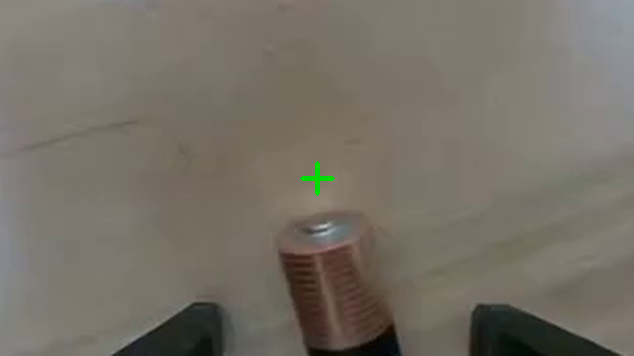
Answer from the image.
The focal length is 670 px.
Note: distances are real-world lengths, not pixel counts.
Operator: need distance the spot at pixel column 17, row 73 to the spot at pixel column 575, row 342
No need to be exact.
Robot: Looks like 9 cm.
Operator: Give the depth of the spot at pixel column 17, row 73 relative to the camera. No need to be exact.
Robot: I'd estimate 9 cm.
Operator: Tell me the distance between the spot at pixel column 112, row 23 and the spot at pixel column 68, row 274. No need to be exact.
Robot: That's roughly 4 cm.
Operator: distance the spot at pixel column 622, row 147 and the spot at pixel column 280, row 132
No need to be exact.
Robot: Estimated: 5 cm.
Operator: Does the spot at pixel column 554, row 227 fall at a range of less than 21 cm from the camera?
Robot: Yep.
